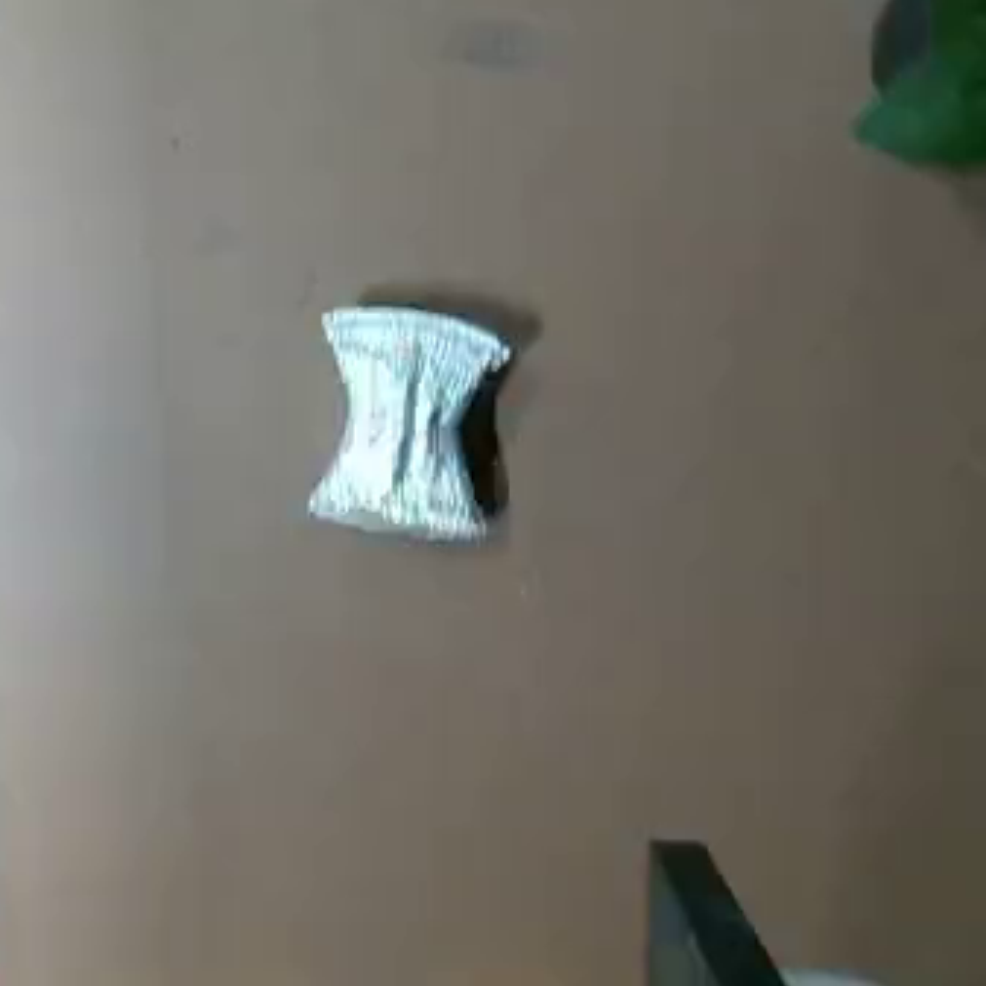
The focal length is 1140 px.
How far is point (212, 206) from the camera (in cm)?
57.9
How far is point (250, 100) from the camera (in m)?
0.56
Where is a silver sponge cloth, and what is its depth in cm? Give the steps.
Position in the image: (416, 367)
Endpoints: (391, 531), (420, 311)
Apparent size = √((420 − 391)² + (531 − 311)²) = 222 px
Actual size ≈ 12.1 cm
Depth = focal length × actual size / apparent size = 1140 × 12.1 / 222 = 62.1 cm
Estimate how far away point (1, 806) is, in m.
0.69
